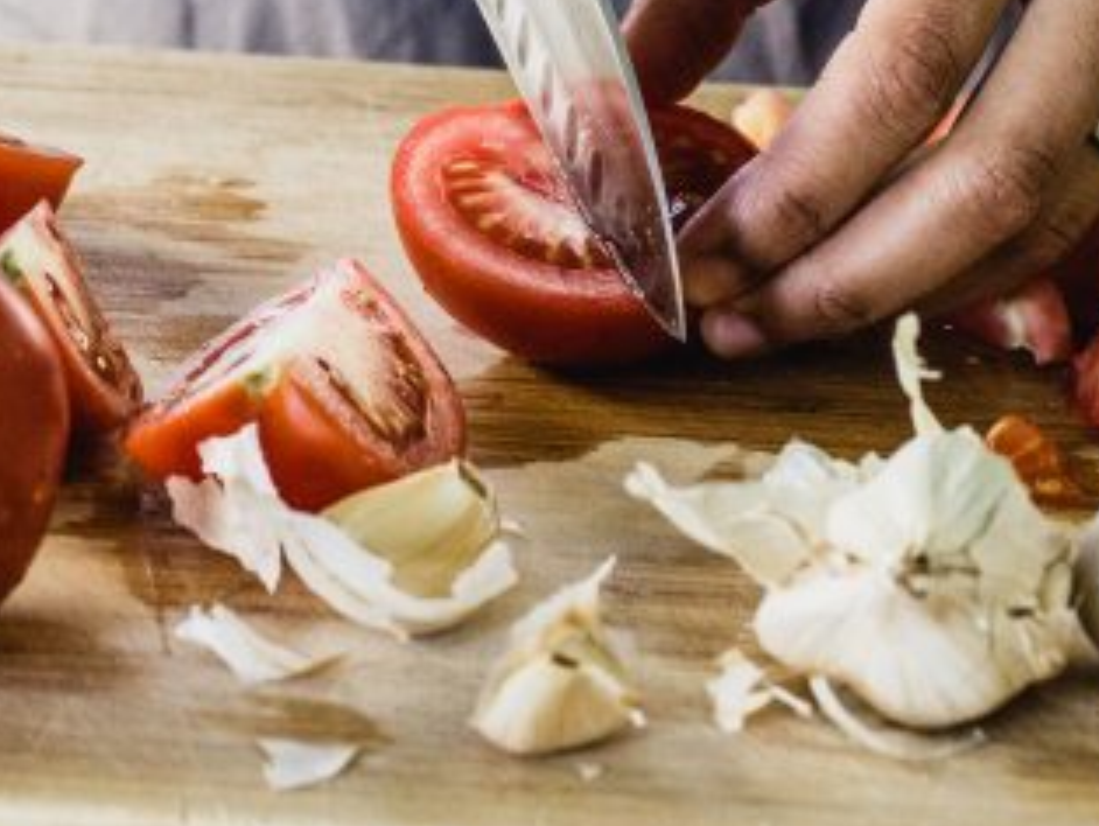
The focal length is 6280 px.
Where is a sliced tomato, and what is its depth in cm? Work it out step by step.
Pixel: (537, 232)
Endpoints: (397, 222), (691, 215)
Span in the image = √((691 − 397)² + (222 − 215)²) = 294 px
Real span ≈ 5.3 cm
Depth = focal length × real span / span in the image = 6280 × 5.3 / 294 = 113.2 cm
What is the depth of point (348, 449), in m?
1.06
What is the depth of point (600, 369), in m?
1.12
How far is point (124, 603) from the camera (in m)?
1.04
